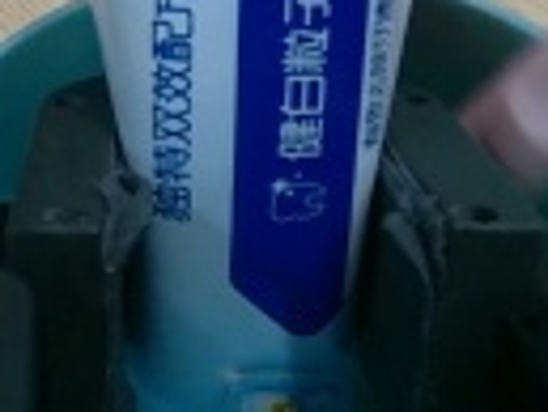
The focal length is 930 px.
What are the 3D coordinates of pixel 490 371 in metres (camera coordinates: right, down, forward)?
(0.017, 0.013, 0.079)

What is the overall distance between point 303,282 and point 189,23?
24 mm

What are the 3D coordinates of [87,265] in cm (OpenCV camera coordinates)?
(-1.5, 0.5, 7.2)

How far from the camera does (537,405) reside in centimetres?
7.2

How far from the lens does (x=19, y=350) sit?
0.208 ft

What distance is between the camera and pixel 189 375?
8.2 cm

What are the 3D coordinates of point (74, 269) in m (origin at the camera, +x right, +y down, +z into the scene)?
(-0.016, 0.005, 0.072)

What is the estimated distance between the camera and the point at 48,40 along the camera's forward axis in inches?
3.72

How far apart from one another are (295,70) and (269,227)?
0.014 metres

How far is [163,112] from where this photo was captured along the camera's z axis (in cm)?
7.5

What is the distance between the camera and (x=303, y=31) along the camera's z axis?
7.0 cm

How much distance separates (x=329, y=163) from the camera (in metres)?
0.076

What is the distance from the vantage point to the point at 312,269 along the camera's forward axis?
3.13 inches

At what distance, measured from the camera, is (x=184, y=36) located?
7.1 cm
